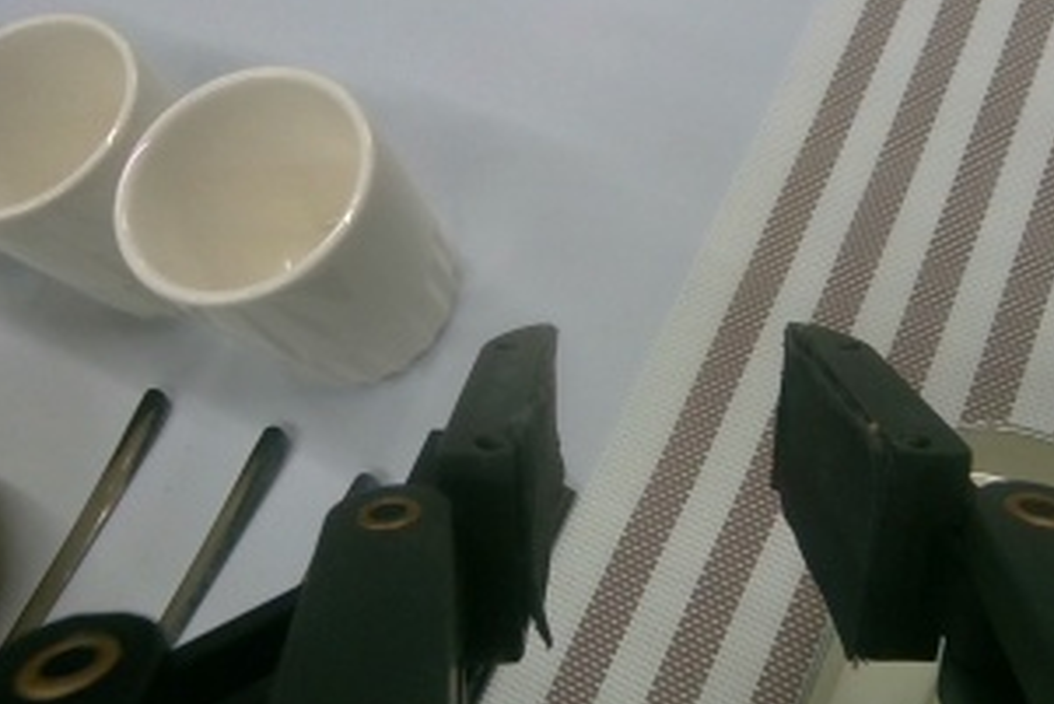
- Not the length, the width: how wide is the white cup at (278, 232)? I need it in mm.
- 58 millimetres
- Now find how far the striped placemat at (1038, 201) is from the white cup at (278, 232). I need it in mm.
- 221 millimetres
